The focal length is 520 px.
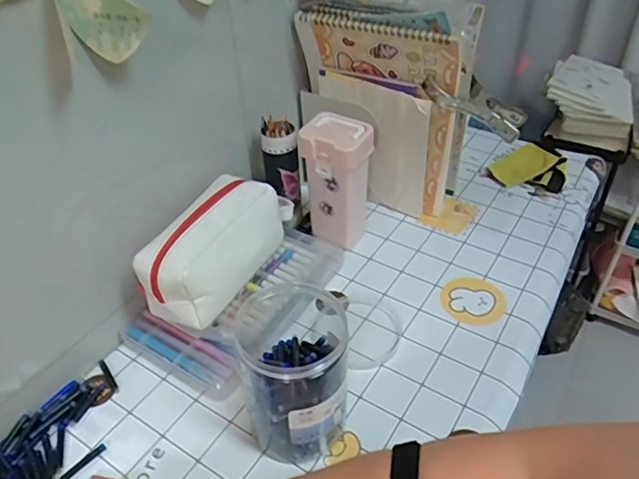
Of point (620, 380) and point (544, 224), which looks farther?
point (620, 380)

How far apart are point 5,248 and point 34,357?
0.456ft

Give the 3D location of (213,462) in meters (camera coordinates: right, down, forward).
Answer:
(-0.104, 0.219, 0.513)

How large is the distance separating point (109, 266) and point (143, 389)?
0.143 meters

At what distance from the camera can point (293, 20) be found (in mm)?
698

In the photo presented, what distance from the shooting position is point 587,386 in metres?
1.530

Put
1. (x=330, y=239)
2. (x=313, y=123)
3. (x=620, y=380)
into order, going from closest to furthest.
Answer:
1. (x=313, y=123)
2. (x=330, y=239)
3. (x=620, y=380)

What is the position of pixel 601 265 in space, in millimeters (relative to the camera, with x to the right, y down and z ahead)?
(870, 80, 1612)

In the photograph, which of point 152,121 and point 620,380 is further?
point 620,380

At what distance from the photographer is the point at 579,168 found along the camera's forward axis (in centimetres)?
89.2

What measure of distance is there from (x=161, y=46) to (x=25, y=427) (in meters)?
0.417

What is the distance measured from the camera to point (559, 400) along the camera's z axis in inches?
59.49

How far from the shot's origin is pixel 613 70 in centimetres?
144.2

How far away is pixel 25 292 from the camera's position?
0.508 metres

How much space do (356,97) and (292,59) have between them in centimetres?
10.6

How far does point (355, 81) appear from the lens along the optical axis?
28.00 inches

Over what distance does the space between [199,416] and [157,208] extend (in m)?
0.241

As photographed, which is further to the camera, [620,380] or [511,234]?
[620,380]

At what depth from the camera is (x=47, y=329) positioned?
0.549 m

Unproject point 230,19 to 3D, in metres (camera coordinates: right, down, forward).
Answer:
(-0.103, -0.255, 0.606)

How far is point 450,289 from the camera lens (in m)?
0.686

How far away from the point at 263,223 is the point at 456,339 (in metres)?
0.269

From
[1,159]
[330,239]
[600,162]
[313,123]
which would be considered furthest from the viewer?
[600,162]
